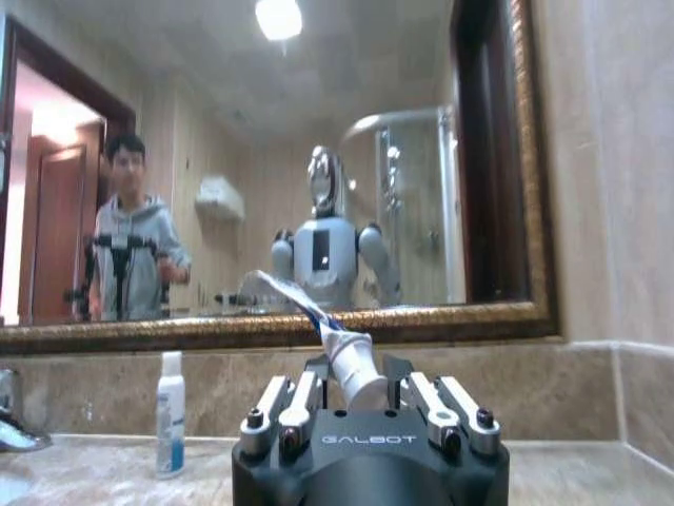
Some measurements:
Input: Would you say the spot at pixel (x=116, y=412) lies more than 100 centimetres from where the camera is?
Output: no
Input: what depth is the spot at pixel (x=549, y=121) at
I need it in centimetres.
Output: 63.9
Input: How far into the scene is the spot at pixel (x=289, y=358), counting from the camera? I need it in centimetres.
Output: 66.3
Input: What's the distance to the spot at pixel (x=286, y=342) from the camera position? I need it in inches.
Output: 26.3
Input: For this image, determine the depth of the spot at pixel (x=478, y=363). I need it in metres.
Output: 0.602
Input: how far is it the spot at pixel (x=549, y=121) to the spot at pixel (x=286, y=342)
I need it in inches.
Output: 23.2
